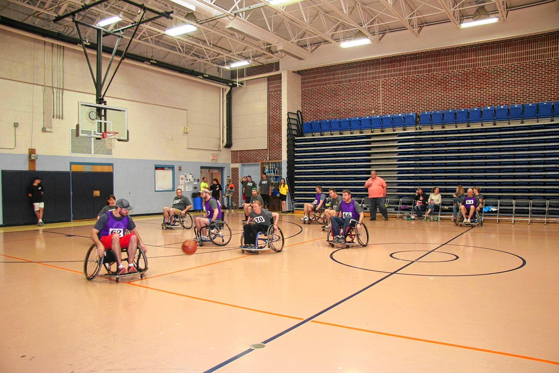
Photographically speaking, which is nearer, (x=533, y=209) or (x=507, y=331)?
(x=507, y=331)

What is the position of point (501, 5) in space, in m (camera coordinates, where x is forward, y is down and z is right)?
(11.51, -5.05, 6.19)

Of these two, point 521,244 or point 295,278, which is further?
point 521,244

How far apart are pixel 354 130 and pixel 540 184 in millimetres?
6528

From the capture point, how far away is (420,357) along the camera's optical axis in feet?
10.1

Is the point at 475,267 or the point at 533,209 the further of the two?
the point at 533,209

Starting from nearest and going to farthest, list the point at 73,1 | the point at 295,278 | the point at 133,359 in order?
the point at 133,359 → the point at 295,278 → the point at 73,1

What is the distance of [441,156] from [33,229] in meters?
12.9

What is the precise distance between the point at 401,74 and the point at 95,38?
1099 centimetres

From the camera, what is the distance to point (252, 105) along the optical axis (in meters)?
18.5

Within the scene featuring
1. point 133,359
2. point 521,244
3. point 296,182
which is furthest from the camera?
point 296,182

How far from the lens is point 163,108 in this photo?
53.5 feet

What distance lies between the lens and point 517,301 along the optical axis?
4430mm

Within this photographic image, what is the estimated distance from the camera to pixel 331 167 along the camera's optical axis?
16609 mm

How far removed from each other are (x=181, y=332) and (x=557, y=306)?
3.79 meters

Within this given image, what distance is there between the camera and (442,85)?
1490cm

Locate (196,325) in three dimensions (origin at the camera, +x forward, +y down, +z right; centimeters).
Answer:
(383, 129, -77)

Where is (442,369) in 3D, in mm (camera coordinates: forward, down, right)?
(2881, 1277, 1142)

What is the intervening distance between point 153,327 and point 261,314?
40.6 inches

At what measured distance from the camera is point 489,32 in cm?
1334

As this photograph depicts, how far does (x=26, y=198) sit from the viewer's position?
12.3 meters

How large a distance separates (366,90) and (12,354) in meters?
15.2

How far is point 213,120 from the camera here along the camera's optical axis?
18609 millimetres
